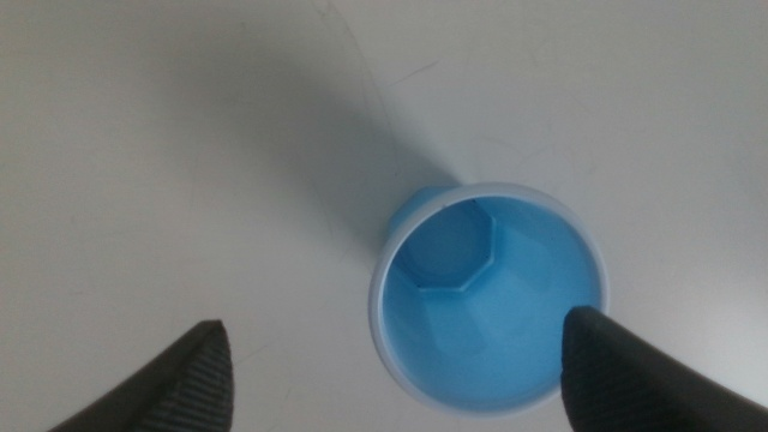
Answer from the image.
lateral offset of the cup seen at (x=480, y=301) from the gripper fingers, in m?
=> Maybe 0.034 meters to the right.
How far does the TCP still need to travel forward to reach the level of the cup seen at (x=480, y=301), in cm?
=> Around 8.7 centimeters to go.
